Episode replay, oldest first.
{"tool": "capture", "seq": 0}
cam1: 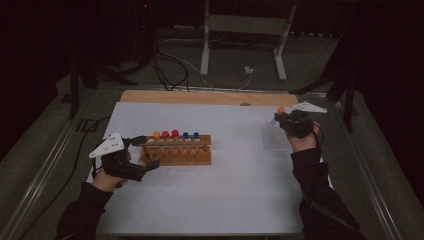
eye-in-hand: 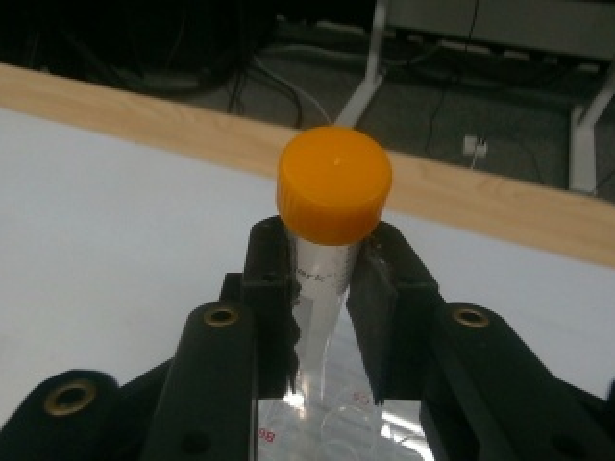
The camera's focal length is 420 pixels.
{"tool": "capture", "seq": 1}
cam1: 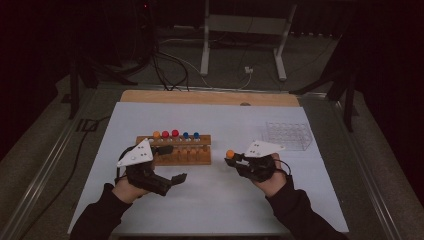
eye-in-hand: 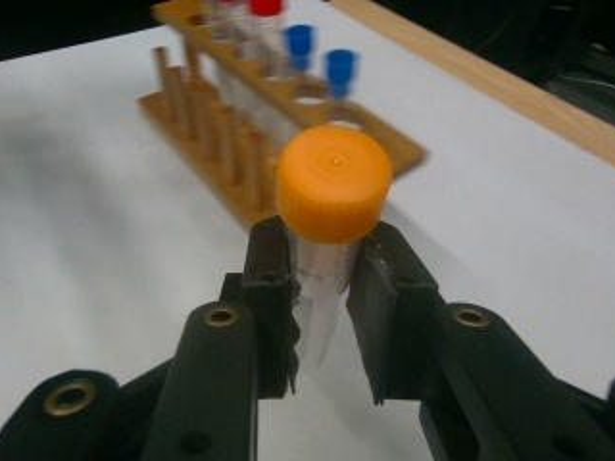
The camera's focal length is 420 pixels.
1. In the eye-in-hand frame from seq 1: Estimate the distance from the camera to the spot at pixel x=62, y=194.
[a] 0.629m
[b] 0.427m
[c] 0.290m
[c] 0.290m
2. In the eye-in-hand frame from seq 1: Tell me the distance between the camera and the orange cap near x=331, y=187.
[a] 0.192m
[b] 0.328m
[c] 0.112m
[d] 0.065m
[d] 0.065m
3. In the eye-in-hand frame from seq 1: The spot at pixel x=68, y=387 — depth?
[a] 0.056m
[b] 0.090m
[a] 0.056m
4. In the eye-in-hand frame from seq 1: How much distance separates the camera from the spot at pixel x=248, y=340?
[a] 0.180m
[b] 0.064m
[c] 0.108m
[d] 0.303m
[b] 0.064m
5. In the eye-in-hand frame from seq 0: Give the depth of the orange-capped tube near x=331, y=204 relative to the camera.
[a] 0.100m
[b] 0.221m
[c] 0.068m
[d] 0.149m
[c] 0.068m
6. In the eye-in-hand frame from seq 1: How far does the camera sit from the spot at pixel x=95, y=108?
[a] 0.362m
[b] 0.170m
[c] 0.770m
[a] 0.362m
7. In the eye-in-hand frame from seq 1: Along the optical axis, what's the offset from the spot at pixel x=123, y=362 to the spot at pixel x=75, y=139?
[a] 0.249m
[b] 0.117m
[b] 0.117m
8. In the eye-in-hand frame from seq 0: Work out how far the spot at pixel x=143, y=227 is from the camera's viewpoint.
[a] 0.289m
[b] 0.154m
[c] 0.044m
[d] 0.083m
[a] 0.289m
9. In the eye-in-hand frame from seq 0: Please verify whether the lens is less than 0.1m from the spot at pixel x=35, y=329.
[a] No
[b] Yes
[a] No
